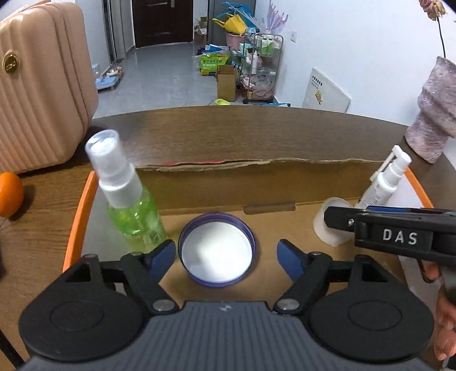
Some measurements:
A gripper closing on the purple lid needs an opening of about 6.9 centimeters.
Looking at the purple lid and the green spray bottle, what sits nearer the lens is the green spray bottle.
